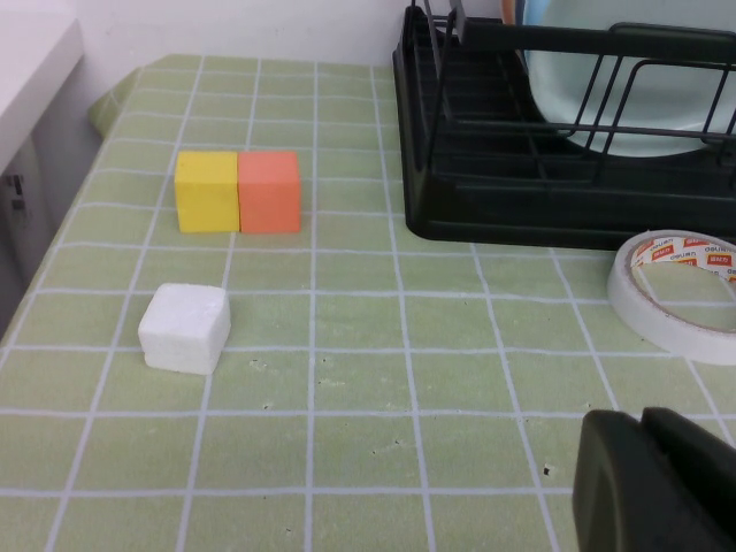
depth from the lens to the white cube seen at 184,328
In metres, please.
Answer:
I'd say 0.331 metres.
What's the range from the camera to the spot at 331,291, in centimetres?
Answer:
Around 40.0 centimetres.
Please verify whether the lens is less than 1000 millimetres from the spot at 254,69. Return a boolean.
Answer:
true
